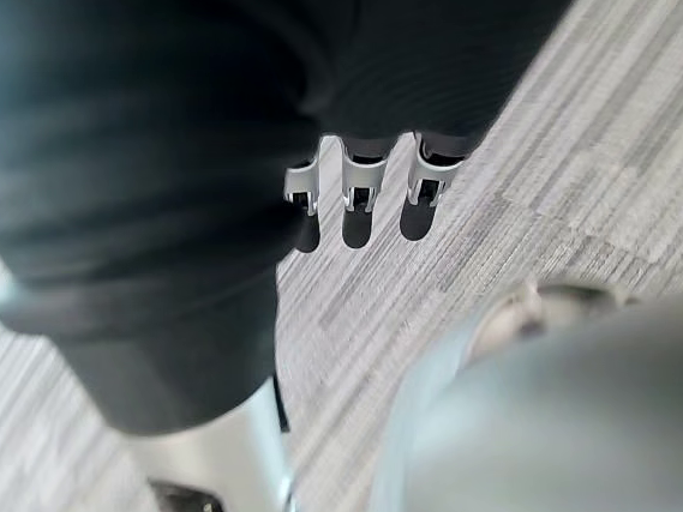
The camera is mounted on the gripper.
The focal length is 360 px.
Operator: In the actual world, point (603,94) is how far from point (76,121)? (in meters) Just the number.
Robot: 0.647
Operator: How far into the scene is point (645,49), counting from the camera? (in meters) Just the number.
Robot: 0.512
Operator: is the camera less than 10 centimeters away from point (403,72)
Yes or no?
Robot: Yes.
